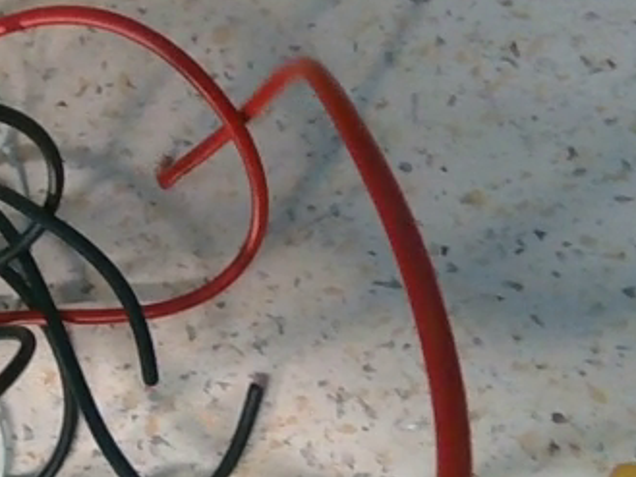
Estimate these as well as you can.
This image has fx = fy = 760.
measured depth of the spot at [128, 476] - 15 cm
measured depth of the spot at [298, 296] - 15 cm
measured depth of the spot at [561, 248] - 14 cm
